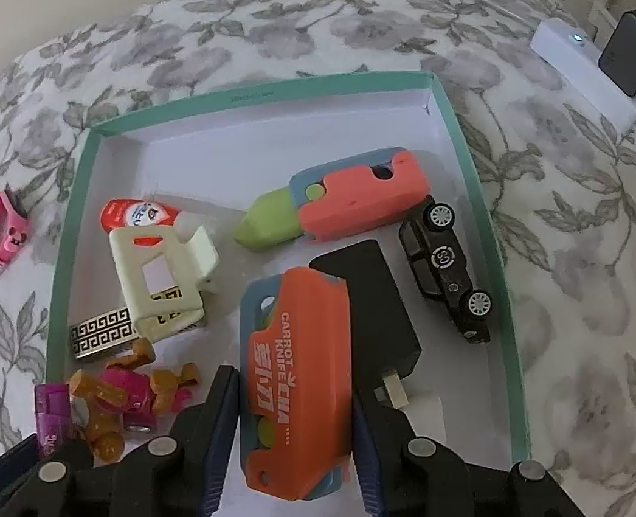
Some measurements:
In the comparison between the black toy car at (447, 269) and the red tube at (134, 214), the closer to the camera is the black toy car.
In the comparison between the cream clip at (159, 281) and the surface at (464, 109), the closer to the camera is the cream clip at (159, 281).
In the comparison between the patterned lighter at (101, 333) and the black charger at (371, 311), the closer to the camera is the black charger.
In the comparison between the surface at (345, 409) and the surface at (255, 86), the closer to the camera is the surface at (345, 409).
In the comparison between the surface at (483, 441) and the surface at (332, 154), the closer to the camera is the surface at (483, 441).
